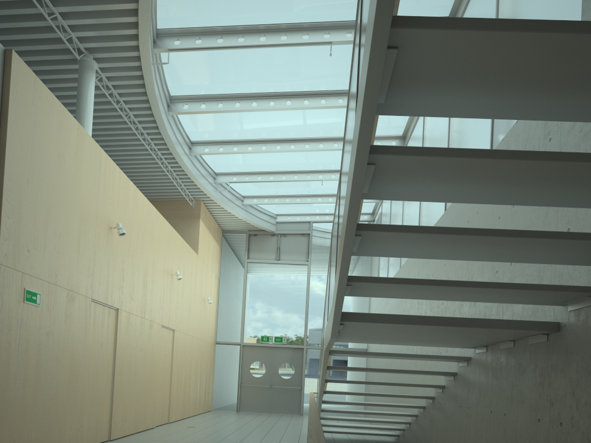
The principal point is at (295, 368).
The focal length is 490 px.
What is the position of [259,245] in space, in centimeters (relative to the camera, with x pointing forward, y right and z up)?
(1544, -114, 387)

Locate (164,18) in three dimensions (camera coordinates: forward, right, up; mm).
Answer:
(6588, -1764, 4698)

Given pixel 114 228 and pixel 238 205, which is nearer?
pixel 114 228

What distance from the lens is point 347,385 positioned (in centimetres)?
1519

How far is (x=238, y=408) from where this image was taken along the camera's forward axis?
15.2 m

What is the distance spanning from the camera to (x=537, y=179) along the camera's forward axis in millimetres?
2102

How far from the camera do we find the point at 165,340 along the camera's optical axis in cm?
1013

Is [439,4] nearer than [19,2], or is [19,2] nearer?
[19,2]

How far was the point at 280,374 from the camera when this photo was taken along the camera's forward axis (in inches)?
603

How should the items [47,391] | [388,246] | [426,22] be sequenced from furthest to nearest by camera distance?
[47,391] → [388,246] → [426,22]

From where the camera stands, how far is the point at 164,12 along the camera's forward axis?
6485mm

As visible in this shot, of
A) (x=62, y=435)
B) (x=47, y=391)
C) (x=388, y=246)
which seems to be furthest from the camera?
(x=62, y=435)

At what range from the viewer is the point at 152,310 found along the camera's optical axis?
9137 millimetres

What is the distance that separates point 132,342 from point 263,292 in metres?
7.61

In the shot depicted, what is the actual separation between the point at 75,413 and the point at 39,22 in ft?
15.7

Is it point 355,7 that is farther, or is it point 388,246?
point 355,7

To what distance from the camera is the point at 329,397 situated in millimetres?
15201

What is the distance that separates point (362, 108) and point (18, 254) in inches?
176

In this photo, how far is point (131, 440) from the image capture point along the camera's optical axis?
25.4ft

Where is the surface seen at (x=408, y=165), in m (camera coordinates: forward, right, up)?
(2.03, 0.47, 0.84)

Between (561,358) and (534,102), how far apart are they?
78.8 inches

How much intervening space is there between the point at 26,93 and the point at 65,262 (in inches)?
69.8

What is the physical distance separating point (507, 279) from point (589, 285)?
1.34 meters
